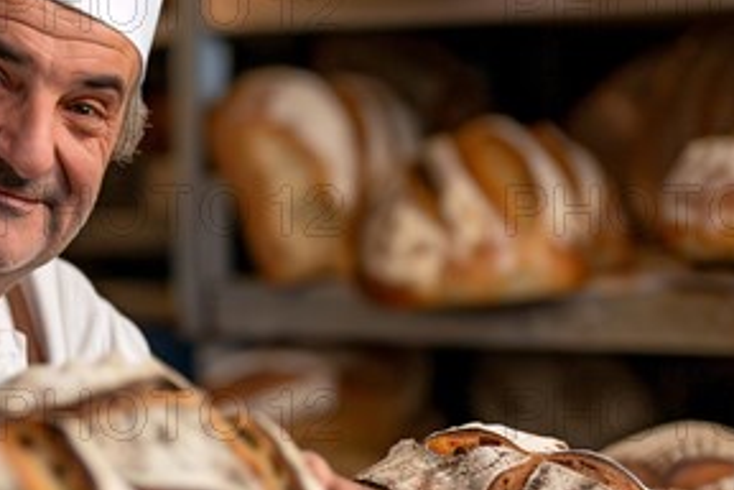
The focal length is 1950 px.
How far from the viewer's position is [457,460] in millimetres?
1420

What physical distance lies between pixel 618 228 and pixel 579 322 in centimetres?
18

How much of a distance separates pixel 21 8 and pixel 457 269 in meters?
1.42

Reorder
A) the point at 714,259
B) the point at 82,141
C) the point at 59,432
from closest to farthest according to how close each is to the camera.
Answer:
the point at 59,432 → the point at 82,141 → the point at 714,259

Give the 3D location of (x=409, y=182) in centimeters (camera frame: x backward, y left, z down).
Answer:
(-318, -7, -10)

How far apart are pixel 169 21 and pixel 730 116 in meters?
1.01

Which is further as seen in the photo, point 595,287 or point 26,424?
point 595,287

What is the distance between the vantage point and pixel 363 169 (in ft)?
11.1

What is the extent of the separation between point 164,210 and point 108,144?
1.79m

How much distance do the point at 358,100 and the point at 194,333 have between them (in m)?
0.52

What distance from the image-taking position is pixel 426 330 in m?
3.26

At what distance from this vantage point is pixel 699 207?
2953 millimetres

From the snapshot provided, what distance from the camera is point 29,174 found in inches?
70.6

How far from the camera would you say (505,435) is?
145 cm

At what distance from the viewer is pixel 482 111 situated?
372 cm

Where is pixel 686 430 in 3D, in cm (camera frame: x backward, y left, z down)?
(-207, -34, 19)

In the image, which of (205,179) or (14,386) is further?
(205,179)

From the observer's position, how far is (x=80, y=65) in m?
1.80

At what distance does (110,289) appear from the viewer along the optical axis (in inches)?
153

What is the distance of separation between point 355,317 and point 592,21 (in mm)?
660

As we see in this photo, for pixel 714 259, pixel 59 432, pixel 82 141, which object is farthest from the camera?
pixel 714 259

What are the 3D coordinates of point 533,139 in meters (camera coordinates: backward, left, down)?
(-3.22, -0.27, -0.17)
